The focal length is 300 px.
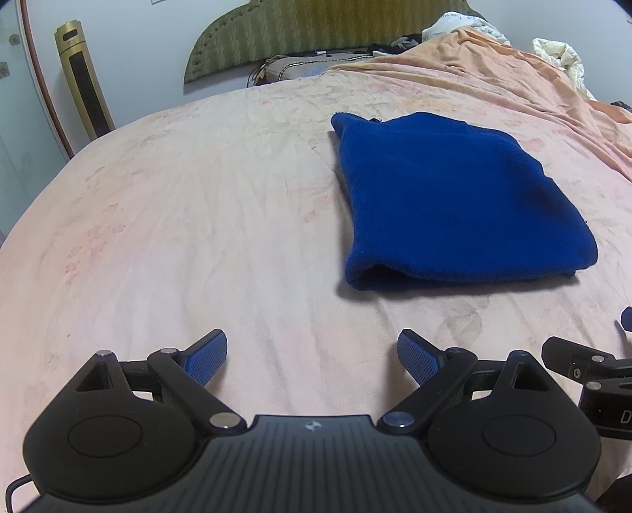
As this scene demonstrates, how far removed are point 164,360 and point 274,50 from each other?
5.136ft

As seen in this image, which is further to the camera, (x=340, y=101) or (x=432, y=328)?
(x=340, y=101)

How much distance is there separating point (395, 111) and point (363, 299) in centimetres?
35.9

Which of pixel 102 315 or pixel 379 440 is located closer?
pixel 379 440

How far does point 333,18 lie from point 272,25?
1.088ft

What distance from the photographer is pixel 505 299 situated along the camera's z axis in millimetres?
170

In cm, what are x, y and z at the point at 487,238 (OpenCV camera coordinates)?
(12.2, -1.5, 17.7)

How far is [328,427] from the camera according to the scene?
0.183 ft

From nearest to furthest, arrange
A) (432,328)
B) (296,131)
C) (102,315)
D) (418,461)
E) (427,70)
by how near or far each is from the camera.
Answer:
(418,461) → (432,328) → (102,315) → (296,131) → (427,70)

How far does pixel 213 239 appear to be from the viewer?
0.25 m

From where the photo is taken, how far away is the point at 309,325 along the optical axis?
178 millimetres

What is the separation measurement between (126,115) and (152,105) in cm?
15.0

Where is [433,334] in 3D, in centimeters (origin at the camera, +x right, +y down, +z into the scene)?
(7.4, 4.4, 16.3)

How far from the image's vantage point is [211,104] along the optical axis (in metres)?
0.58

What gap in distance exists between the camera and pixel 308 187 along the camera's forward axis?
0.29m

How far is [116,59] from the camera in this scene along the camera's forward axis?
3.104ft

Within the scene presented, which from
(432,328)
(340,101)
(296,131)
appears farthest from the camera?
(340,101)

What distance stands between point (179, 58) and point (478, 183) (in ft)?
4.86

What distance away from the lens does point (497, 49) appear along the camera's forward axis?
0.55m

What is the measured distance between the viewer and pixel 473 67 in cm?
56.0

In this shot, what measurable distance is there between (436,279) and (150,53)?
1556mm

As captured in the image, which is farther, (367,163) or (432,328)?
(367,163)

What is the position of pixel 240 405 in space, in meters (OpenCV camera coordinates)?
(-0.038, 0.080, 0.146)
